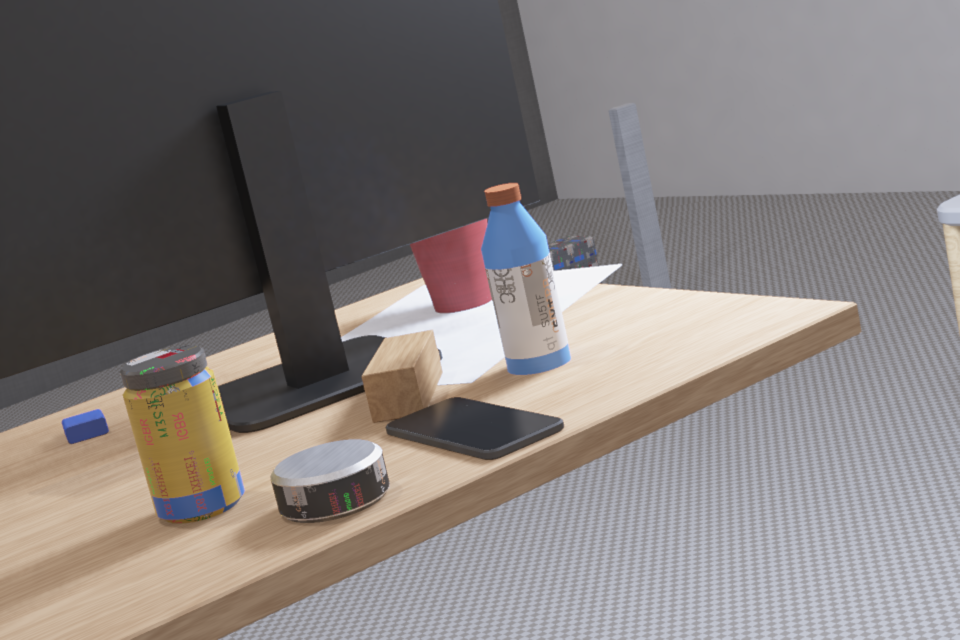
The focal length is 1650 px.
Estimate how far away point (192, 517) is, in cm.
124.9
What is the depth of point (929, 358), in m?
3.388
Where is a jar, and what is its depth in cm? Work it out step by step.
Pixel: (181, 434)
Endpoints: (159, 351), (204, 519)
Apparent size = √((204 - 159)² + (519 - 351)²) = 174 px
Real size ≈ 13.3 cm
Distance from the camera = focal length × real size / apparent size = 1650 × 13.3 / 174 = 126.1 cm
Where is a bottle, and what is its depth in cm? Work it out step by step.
Pixel: (522, 286)
Endpoints: (501, 185), (540, 372)
Apparent size = √((540 - 501)² + (372 - 185)²) = 191 px
Real size ≈ 16.8 cm
Distance from the camera = focal length × real size / apparent size = 1650 × 16.8 / 191 = 145.1 cm
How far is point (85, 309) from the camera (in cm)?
144.8
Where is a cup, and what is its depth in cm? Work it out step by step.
Pixel: (454, 268)
Endpoints: (448, 231), (473, 308)
Apparent size = √((473 - 448)² + (308 - 231)²) = 81 px
Real size ≈ 8.9 cm
Distance from the camera = focal length × real size / apparent size = 1650 × 8.9 / 81 = 181.3 cm
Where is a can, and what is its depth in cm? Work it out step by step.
Pixel: (330, 481)
Endpoints: (275, 495), (385, 467)
Apparent size = √((385 - 275)² + (495 - 467)²) = 114 px
Real size ≈ 8.2 cm
Distance from the camera = focal length × real size / apparent size = 1650 × 8.2 / 114 = 118.7 cm
